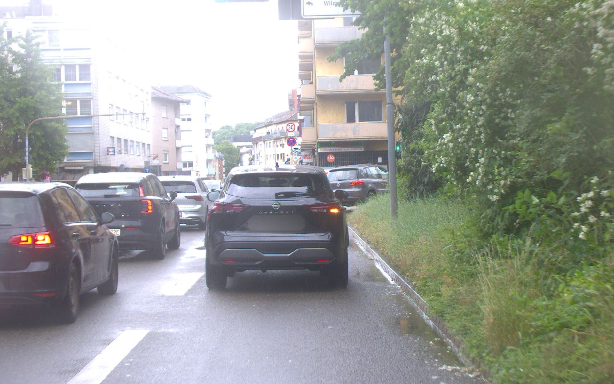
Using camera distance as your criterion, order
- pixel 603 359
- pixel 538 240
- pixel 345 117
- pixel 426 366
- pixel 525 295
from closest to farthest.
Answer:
pixel 603 359 → pixel 525 295 → pixel 426 366 → pixel 538 240 → pixel 345 117

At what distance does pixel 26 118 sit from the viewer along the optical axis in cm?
7164

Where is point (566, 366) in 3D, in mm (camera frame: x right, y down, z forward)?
(1544, 1045, 6459)

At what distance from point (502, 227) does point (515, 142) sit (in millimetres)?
829

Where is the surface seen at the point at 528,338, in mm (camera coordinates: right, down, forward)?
(1554, 1040, 7627)

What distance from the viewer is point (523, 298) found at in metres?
8.41

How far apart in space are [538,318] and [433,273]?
213 inches

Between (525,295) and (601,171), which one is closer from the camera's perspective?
(525,295)

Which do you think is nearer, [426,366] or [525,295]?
[525,295]

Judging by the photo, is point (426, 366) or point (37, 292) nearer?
point (426, 366)

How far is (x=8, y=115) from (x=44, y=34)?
250 inches

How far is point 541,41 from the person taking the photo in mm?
9258

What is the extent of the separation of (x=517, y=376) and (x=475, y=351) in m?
1.11

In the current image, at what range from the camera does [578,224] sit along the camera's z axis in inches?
384

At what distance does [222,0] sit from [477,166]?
24.6m

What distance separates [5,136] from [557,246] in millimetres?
70872

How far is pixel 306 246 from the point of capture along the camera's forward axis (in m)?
13.1

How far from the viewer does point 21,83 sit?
74.2 meters

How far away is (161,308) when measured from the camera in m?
12.6

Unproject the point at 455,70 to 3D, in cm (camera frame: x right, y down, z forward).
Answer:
(153, -119, 1115)

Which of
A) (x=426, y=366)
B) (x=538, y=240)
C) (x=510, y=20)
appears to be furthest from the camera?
(x=538, y=240)

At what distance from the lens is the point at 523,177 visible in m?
10.7

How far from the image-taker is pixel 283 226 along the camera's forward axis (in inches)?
516
